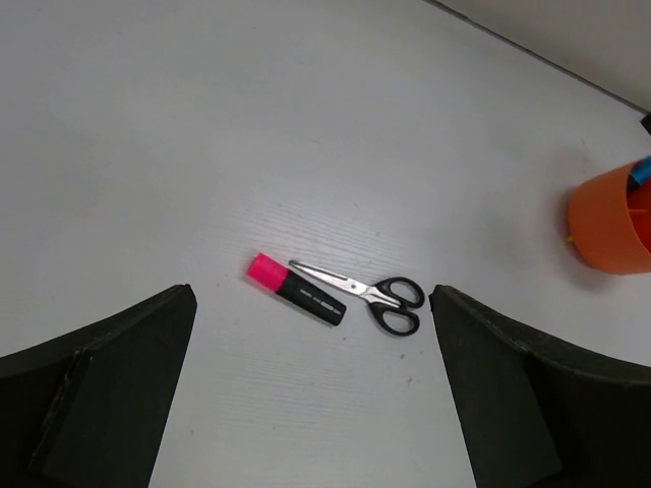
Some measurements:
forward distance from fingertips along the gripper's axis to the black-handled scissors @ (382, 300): 14.5 centimetres
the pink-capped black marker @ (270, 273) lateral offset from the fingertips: left 4.8 centimetres
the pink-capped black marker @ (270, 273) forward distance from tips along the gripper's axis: 13.6 centimetres
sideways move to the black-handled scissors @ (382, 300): right 6.5 centimetres
